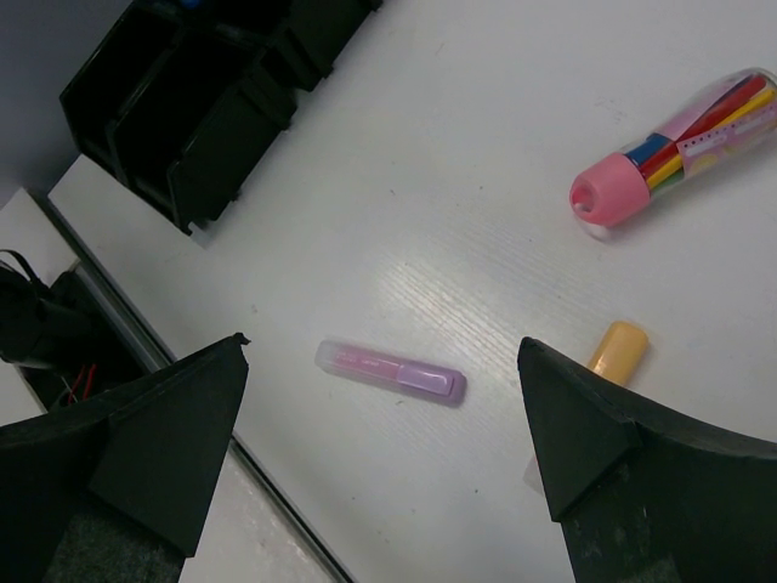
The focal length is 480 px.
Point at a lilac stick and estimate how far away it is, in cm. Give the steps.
Pixel: (389, 371)
Opposite edges: (316, 351), (465, 392)
Span in the image = sqrt((465 - 316)^2 + (392 - 351)^2) = 155 px
True span ≈ 12.0 cm
Distance from the camera = focal length * true span / span in the image = 480 * 12.0 / 155 = 37.2 cm
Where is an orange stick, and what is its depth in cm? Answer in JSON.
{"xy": [617, 352], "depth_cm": 29.0}
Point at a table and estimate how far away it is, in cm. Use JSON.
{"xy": [486, 146], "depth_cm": 39.3}
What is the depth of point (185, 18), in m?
0.48
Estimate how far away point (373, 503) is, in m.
0.33
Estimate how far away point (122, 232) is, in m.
0.53
